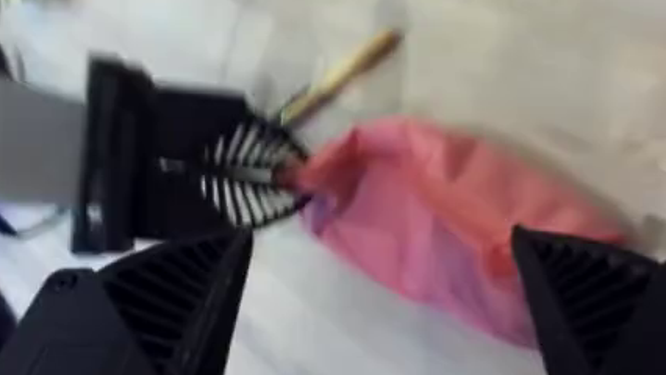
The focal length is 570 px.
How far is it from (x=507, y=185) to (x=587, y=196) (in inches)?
2.28

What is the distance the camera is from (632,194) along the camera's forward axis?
0.952ft

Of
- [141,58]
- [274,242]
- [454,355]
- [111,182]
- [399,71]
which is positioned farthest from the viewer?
[141,58]

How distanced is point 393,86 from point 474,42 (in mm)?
65

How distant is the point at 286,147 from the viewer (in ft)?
1.092

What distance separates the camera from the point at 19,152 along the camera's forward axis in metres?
0.260

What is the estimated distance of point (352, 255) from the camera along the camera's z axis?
0.352m

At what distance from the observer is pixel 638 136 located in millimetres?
289

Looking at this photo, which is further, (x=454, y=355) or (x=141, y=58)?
(x=141, y=58)

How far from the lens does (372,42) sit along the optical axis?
1.285 feet

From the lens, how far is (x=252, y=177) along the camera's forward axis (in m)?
0.325

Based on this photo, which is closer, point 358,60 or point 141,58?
point 358,60

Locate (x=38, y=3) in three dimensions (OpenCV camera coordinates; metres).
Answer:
(-0.366, -0.230, 0.743)

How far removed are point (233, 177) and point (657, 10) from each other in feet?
0.787

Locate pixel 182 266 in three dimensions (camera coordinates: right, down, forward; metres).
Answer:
(-0.043, 0.022, 0.166)

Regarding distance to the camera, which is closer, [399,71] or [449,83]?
[449,83]

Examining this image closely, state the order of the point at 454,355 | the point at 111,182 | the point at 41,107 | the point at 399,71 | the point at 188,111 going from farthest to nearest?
the point at 399,71, the point at 454,355, the point at 188,111, the point at 111,182, the point at 41,107

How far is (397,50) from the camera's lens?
389mm

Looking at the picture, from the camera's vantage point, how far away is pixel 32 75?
2.471 feet

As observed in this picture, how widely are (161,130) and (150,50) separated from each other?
1.001ft

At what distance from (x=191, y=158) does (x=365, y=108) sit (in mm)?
143

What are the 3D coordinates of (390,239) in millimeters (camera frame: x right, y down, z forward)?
(33, 30, 331)

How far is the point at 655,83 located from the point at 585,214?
0.080m
